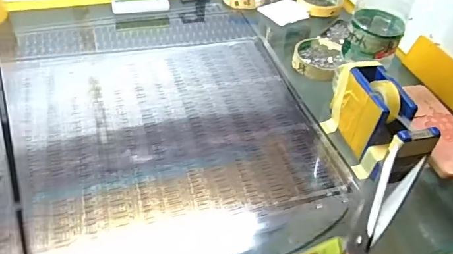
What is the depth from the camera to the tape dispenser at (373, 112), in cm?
44.7
